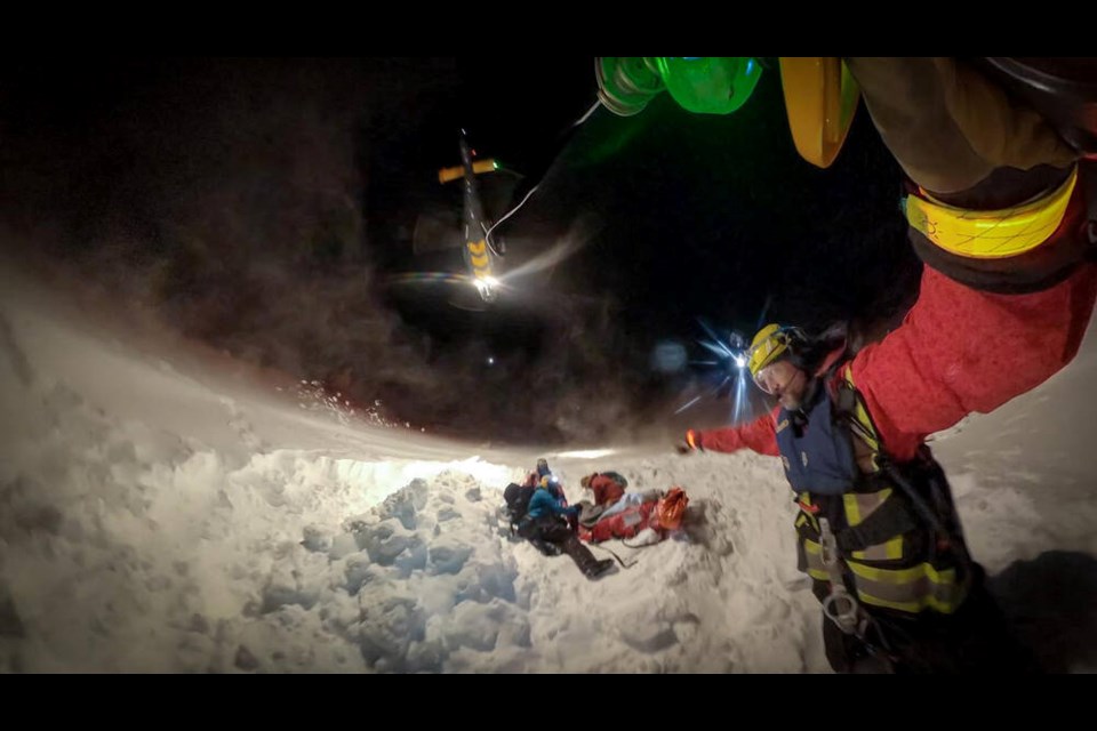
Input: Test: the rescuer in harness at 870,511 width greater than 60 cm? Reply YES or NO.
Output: NO
